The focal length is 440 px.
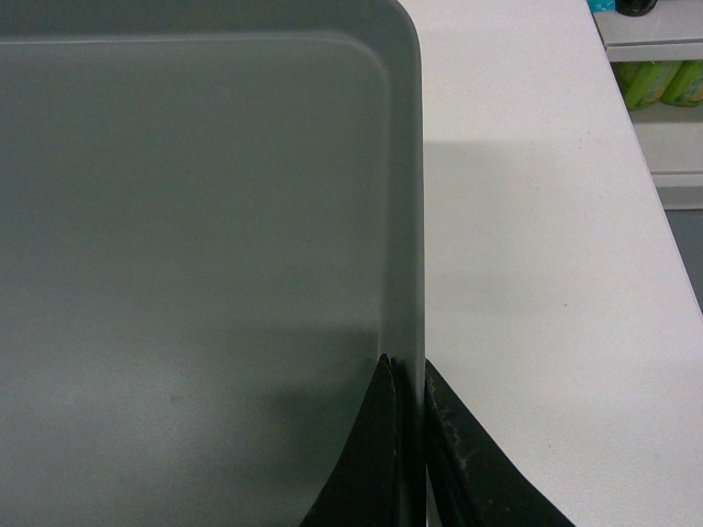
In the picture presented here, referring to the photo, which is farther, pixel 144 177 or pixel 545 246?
pixel 545 246

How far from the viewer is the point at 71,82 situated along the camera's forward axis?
0.491 ft

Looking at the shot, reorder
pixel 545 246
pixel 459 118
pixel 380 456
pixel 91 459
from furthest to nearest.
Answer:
pixel 459 118 → pixel 545 246 → pixel 91 459 → pixel 380 456

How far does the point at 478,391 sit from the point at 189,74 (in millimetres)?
158

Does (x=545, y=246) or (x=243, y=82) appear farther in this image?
(x=545, y=246)

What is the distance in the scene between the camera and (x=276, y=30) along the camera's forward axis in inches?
5.85

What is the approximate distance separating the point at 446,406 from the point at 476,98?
0.227 m

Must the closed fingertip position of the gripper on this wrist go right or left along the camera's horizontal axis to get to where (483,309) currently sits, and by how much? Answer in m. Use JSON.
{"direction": "right", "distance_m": 0.046}

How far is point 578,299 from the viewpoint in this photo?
0.638ft

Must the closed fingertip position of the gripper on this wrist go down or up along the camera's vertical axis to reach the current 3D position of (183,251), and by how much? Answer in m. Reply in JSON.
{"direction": "up", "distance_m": 0.028}

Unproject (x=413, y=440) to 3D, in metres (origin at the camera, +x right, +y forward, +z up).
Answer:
(0.011, 0.087, -0.034)

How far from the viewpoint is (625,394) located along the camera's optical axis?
0.173 m

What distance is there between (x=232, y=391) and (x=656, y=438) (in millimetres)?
157

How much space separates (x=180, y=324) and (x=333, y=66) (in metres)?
0.094

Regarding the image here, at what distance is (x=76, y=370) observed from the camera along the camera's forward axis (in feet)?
0.358

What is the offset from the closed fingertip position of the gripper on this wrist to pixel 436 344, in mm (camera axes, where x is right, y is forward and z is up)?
(24, 87, -9)

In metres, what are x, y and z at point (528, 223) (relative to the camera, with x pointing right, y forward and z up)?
(0.083, 0.216, 0.022)

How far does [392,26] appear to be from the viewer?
136 millimetres

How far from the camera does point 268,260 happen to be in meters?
0.118

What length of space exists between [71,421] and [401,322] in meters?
0.082

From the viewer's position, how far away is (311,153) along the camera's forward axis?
0.132m

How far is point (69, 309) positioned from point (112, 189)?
0.121 ft

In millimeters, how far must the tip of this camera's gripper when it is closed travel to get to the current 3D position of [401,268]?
25

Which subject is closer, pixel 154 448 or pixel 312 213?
pixel 154 448

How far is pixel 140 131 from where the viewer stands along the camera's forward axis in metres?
0.138

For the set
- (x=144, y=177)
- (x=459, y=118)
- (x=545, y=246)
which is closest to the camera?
(x=144, y=177)

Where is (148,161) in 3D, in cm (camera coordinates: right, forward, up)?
(-6.3, 13.3, 3.2)
